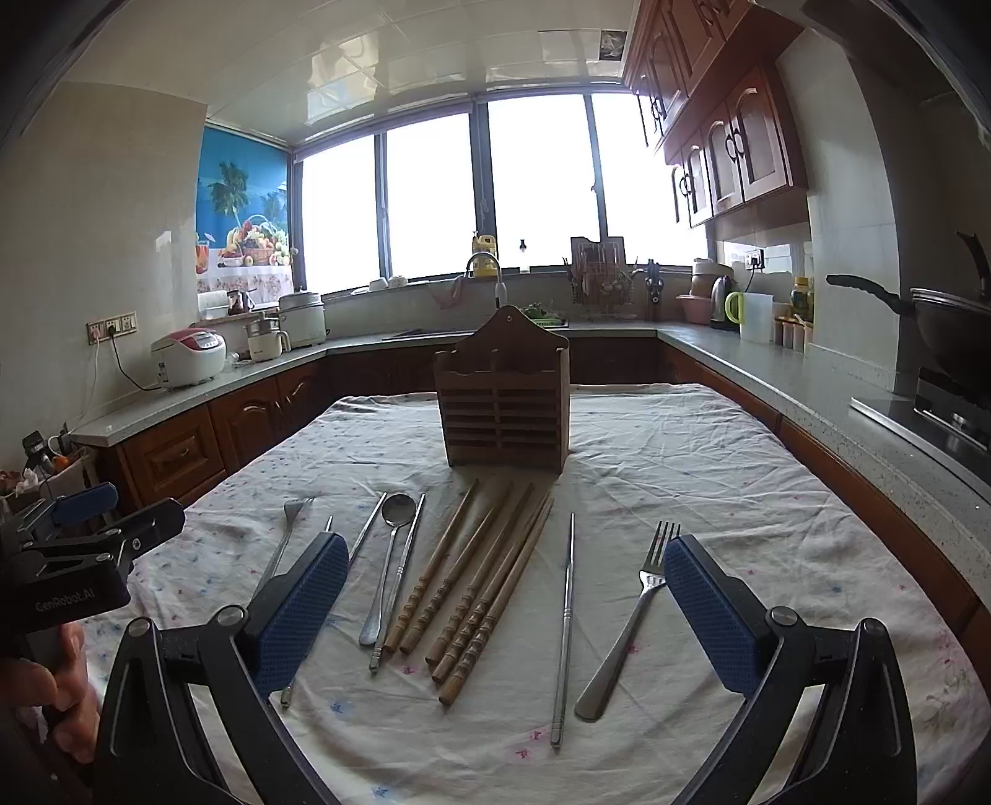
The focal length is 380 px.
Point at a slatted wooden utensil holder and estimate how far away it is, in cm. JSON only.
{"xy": [503, 392], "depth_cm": 42.1}
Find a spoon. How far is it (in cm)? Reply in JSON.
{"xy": [397, 509], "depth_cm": 36.0}
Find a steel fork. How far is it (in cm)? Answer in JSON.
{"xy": [593, 700], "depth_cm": 16.4}
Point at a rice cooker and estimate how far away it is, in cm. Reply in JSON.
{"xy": [191, 356], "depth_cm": 101.9}
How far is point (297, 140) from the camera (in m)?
1.845
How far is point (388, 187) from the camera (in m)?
2.020
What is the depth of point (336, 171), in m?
1.993
